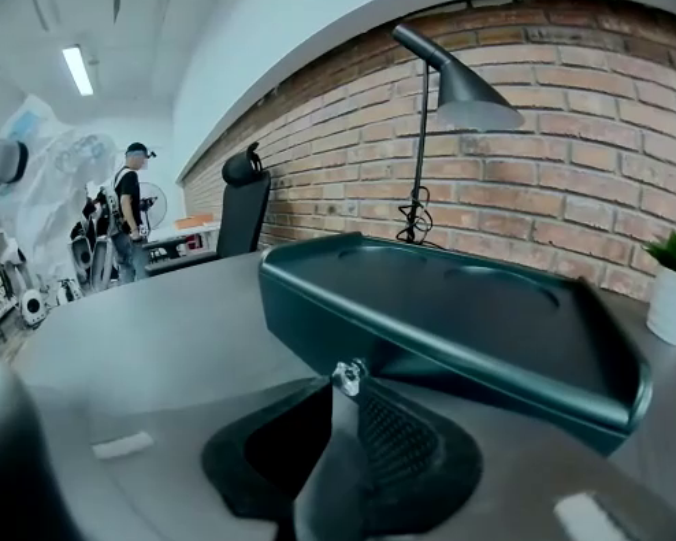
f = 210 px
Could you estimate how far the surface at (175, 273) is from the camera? 37.8 centimeters.
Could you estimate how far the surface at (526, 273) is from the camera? 13.4 centimeters.
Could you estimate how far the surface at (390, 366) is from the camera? 10.7 centimeters.
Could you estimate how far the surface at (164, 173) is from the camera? 301.3 centimeters.
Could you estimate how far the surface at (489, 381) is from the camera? 6.4 centimeters.
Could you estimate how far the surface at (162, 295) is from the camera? 27.7 centimeters.
